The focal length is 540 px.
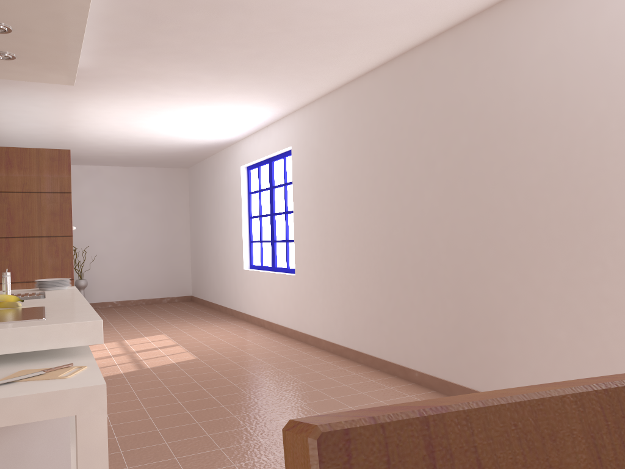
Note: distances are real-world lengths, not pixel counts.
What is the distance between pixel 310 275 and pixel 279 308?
3.17ft

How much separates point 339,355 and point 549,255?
2.58m

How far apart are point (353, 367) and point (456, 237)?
160 cm

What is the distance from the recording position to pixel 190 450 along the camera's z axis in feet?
9.50

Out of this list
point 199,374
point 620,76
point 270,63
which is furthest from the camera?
point 199,374

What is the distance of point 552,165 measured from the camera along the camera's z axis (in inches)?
116

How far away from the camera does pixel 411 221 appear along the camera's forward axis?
13.4 feet

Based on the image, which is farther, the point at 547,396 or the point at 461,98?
the point at 461,98

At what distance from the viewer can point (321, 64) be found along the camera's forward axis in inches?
170

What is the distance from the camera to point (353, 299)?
4.89 metres

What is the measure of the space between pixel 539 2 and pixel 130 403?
3617 mm

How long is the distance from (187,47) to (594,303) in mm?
3068

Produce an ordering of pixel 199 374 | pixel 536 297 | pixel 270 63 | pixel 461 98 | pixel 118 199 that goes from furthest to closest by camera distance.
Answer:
pixel 118 199 > pixel 199 374 > pixel 270 63 > pixel 461 98 > pixel 536 297

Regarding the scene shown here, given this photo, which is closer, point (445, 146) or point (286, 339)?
point (445, 146)

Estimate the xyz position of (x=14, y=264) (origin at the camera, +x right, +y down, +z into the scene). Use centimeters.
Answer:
(-263, 27, 478)

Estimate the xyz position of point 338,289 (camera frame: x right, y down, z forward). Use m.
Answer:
(0.25, 0.52, 5.12)

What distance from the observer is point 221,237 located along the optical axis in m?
8.44

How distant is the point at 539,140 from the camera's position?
3019 mm

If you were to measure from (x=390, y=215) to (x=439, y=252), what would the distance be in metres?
0.66

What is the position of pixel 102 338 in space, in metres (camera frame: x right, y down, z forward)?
(-0.88, 0.43, 2.27)

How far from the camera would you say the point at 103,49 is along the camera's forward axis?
12.6ft

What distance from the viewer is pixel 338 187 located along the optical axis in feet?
16.7

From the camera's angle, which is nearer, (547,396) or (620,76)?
(547,396)
